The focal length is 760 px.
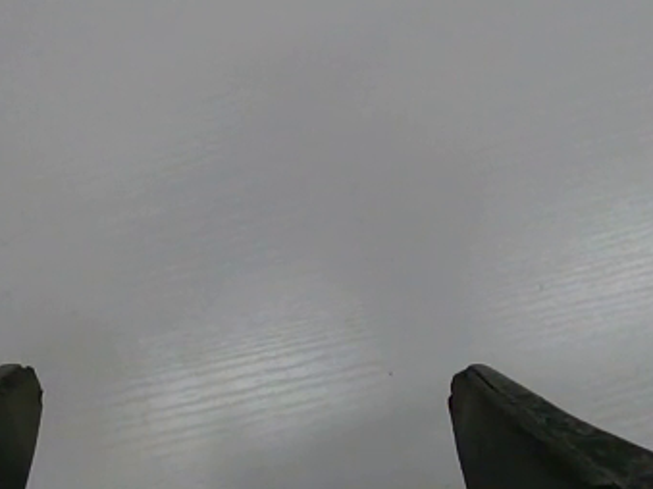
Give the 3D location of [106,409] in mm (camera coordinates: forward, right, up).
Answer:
(285, -86, -64)

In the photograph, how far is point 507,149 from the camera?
1.016 ft

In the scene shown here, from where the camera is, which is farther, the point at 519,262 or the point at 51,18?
the point at 51,18

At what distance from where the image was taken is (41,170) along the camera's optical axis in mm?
307

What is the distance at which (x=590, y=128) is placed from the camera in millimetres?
312

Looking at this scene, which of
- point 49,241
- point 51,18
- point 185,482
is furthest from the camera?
point 51,18

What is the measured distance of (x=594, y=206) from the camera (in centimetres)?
30.4

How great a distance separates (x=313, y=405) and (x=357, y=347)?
0.028m

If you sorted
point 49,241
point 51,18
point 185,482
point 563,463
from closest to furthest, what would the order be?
1. point 563,463
2. point 185,482
3. point 49,241
4. point 51,18

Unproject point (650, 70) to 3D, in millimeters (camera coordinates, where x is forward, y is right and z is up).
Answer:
(317, 130, 70)

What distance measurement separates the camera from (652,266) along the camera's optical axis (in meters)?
0.299

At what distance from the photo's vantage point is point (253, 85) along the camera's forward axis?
1.035 feet

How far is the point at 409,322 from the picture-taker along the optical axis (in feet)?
0.963

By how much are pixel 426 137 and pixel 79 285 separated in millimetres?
152

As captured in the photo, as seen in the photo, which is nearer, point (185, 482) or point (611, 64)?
point (185, 482)

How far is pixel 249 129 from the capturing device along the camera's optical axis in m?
0.311

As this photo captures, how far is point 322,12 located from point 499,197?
10.7cm

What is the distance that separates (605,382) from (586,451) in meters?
0.205

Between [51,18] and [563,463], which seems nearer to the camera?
[563,463]

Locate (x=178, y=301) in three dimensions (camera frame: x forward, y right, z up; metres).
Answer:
(0.295, -0.059, -0.023)

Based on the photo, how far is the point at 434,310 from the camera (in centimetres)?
29.5

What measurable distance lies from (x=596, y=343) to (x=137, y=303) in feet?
0.584

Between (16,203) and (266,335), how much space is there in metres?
0.118
